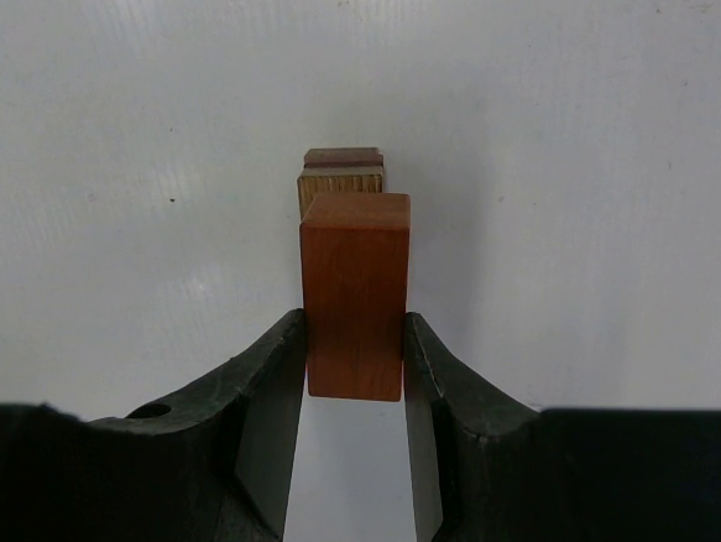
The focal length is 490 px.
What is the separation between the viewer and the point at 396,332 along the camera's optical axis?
0.148 m

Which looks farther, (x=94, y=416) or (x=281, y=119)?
(x=94, y=416)

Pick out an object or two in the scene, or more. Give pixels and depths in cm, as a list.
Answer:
- tan-brown block (339, 183): 17.0 cm
- orange-red block (355, 291): 14.2 cm

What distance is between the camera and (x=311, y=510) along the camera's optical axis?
0.992 ft

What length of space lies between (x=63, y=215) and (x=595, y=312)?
0.257 meters

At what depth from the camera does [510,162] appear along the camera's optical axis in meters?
0.204

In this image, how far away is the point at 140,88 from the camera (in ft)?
0.658

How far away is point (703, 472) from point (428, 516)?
58mm

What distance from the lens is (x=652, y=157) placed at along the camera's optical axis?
0.653 feet

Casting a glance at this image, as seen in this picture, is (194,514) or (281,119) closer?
(194,514)

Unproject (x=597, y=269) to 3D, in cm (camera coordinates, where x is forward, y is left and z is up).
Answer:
(22.2, -11.1, 0.1)

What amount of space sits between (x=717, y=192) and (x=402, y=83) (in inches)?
5.69

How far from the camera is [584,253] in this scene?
0.720 ft

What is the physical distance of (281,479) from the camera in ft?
0.364

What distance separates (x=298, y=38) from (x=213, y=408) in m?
0.159

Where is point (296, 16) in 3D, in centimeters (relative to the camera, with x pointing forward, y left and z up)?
(18.5, 2.5, 9.8)

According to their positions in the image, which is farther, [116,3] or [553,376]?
[553,376]

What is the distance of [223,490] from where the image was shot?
2.77 inches
